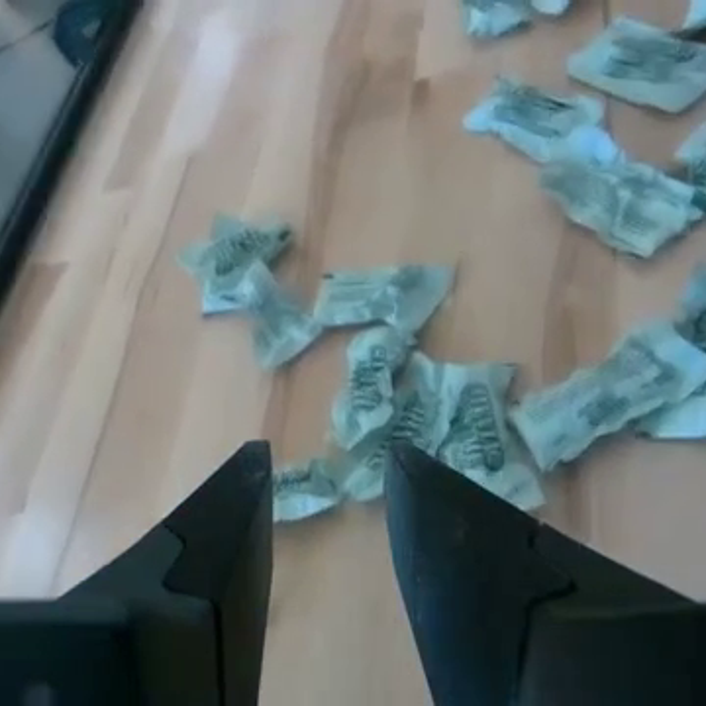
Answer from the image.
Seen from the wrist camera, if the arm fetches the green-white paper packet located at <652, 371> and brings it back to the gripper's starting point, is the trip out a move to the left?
no
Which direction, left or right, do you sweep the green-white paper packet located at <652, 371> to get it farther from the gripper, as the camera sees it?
right
